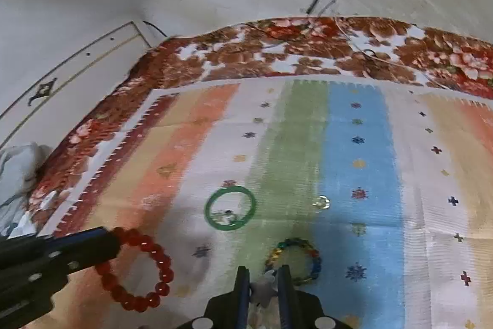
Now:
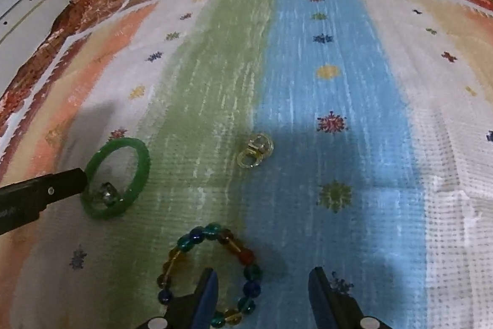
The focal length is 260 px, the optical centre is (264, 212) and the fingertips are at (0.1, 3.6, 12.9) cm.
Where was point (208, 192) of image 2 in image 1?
[294, 222]
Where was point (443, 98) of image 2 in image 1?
[424, 179]
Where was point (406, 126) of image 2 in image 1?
[399, 195]
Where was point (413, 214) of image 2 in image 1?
[397, 239]
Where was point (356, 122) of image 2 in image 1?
[372, 193]
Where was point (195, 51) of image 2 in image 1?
[278, 137]
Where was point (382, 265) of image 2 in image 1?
[380, 262]
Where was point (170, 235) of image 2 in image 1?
[272, 241]
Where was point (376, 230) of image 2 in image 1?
[378, 246]
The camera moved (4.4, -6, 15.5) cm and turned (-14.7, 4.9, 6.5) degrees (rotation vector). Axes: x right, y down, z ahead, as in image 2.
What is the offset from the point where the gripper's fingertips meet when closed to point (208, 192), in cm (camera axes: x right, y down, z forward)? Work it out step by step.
In image 1: (294, 222)
Lens distortion: small
Without the rotation = (294, 222) rotated by (14.7, -4.9, -6.5) degrees = (269, 152)
Disparity in x = 269 - 208 = 61 px
Pixels from centre = 269 - 264 = 5 px
Depth = (focal length * move right - pixels from centre * move ahead) / disparity = (260 * 4.4 - 5 * 15.5) / 61 = (1144 - 77.5) / 61 = 1066.5 / 61 = 17.5 cm
Right of the camera = (x - centre x) * depth / focal length = (208 - 264) * 17.5 / 260 = -3.8 cm
Down from the camera = (y - centre y) * depth / focal length = (192 - 212) * 17.5 / 260 = -1.3 cm
Offset = (right, down, depth) - fingertips = (-3.8, -1.3, 17.5) - (0.1, 3.6, 12.9) = (-3.9, -4.9, 4.6) cm
Would closing now pinch that exact spot? no
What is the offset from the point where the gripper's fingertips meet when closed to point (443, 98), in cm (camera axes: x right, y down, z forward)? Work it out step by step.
In image 1: (424, 179)
Lens distortion: too large to triangulate
Depth by eye ≈ 16.9 cm
Right of the camera ≈ 15.5 cm
Down from the camera ≈ -9.8 cm
Offset = (right, down, depth) - fingertips = (15.5, -9.8, 16.9) - (0.1, 3.6, 12.9) = (15.4, -13.4, 4.0) cm
Would closing now pinch that exact spot? no
